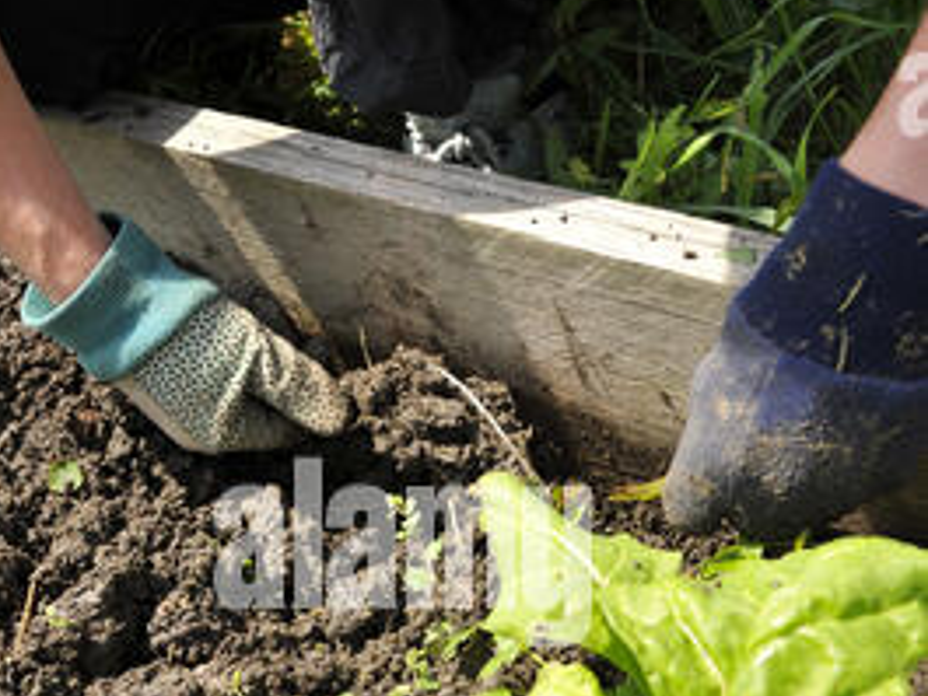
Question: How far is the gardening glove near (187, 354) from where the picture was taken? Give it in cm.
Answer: 103.2 cm

